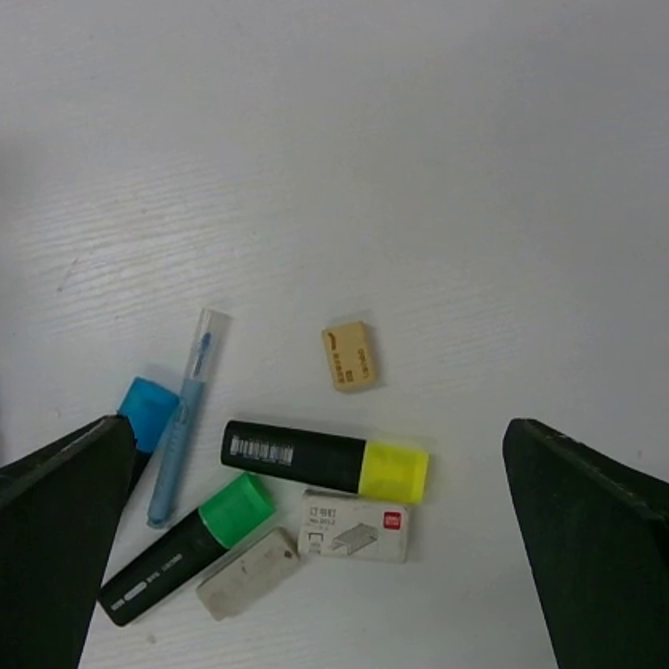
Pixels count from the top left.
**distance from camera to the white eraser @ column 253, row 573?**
31.9 centimeters

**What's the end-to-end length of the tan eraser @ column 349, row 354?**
3.3 centimeters

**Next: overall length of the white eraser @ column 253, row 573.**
5.7 centimeters

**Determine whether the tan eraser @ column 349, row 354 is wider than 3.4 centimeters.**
Nope

